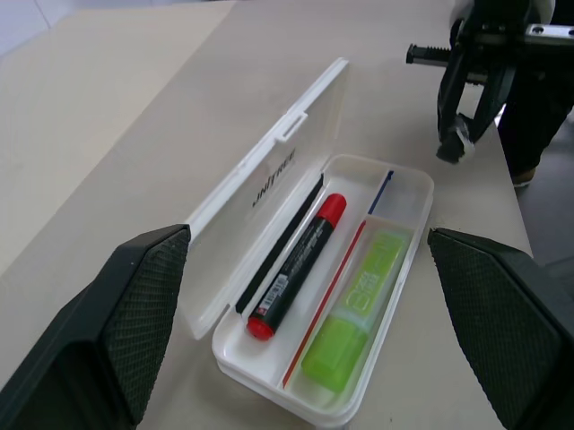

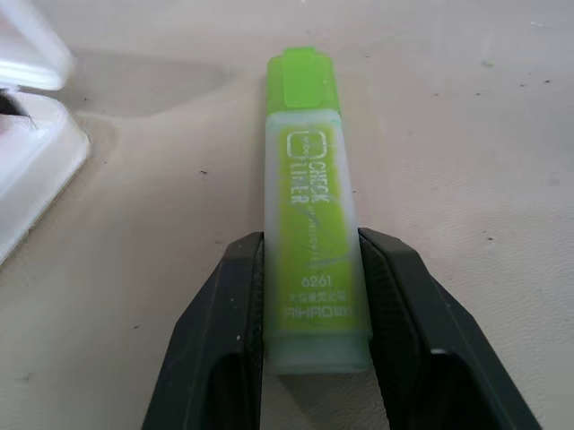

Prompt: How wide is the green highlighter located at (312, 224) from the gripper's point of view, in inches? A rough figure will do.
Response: 1

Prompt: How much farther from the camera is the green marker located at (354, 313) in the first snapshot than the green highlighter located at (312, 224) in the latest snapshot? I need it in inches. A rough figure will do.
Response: 5

